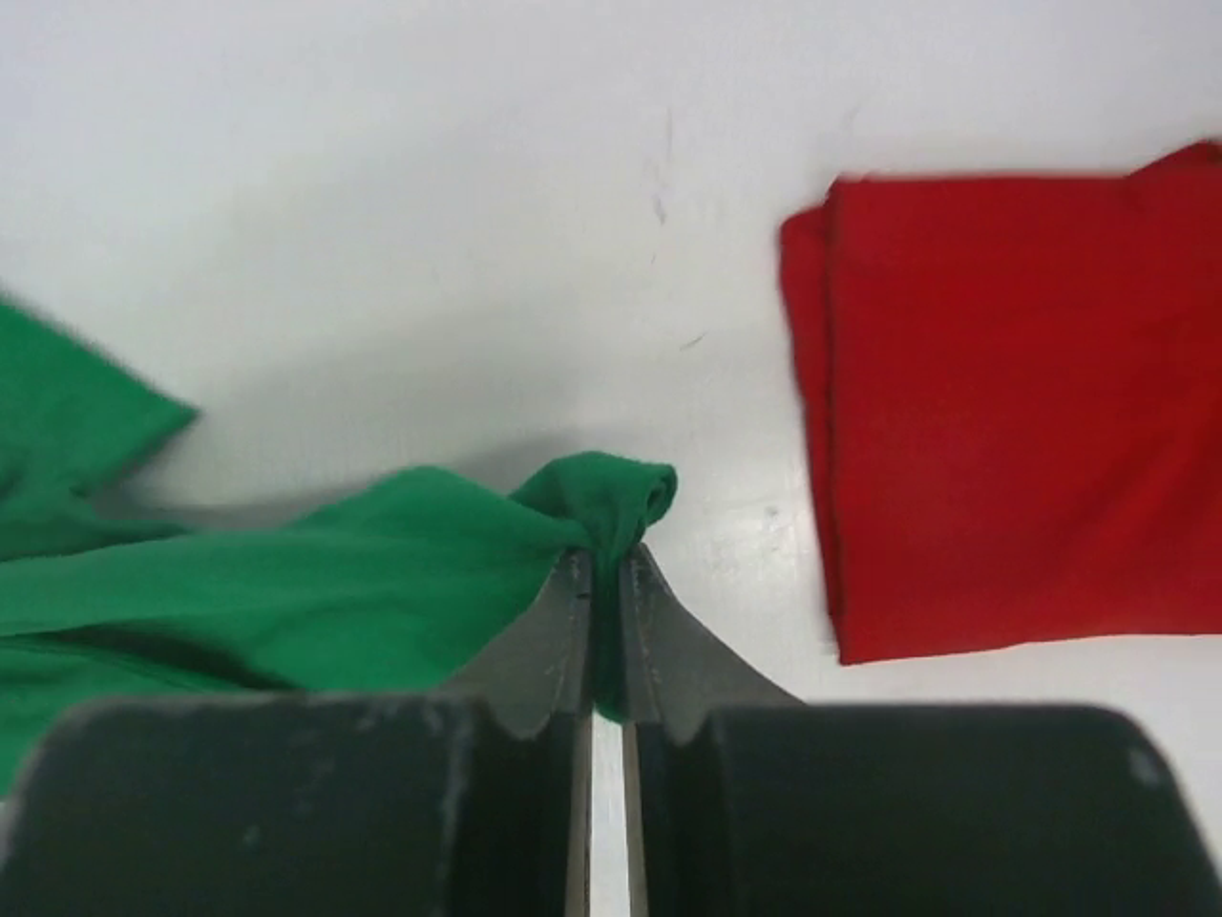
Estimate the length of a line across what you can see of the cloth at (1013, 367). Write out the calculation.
True size ~ 20.6 cm
Opposite edges: (997, 176), (1036, 639)
Size in pixels = sqrt((1036 - 997)**2 + (639 - 176)**2) = 465 px
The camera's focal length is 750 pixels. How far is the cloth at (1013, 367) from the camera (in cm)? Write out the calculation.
Depth = focal length * true size / size in pixels = 750 * 20.6 / 465 = 33.2 cm
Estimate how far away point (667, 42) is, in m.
0.36
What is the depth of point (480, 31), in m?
0.37
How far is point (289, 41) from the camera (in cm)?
38.0
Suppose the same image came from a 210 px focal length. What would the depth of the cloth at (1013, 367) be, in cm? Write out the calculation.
Depth = focal length * true size / size in pixels = 210 * 20.6 / 465 = 9.3 cm
